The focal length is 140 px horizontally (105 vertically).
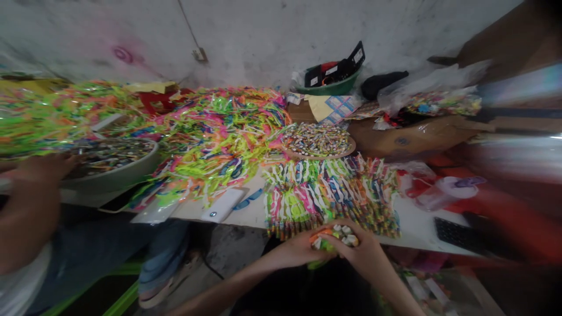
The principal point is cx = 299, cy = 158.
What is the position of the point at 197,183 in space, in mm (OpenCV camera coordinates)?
(-435, 143, 589)

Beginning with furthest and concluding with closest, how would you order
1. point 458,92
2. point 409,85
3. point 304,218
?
point 409,85
point 458,92
point 304,218

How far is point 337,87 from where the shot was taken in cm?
66.0

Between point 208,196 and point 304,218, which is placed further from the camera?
point 208,196

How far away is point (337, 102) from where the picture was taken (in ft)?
2.403

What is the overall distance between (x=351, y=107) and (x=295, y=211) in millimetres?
724

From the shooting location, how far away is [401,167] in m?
0.708

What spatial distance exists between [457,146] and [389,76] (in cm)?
61.5

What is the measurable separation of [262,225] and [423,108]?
0.780 m

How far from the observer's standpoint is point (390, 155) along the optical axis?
0.629 metres

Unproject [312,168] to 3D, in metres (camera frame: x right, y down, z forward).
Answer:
(0.054, 0.060, 0.596)

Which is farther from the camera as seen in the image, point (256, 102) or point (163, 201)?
point (256, 102)

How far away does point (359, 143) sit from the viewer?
2.410 feet

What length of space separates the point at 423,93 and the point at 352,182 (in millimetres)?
544

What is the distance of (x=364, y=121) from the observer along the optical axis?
2.386ft

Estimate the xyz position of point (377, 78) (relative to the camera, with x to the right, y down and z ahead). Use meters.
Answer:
(0.383, -0.525, 0.683)

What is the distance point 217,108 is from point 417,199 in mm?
1145

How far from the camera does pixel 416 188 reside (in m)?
0.591

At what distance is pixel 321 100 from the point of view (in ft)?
2.354

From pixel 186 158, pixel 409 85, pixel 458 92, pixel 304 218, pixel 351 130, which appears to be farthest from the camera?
pixel 351 130

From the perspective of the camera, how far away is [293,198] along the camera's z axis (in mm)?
477

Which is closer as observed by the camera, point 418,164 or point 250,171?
point 250,171

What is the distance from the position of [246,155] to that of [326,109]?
1.738ft
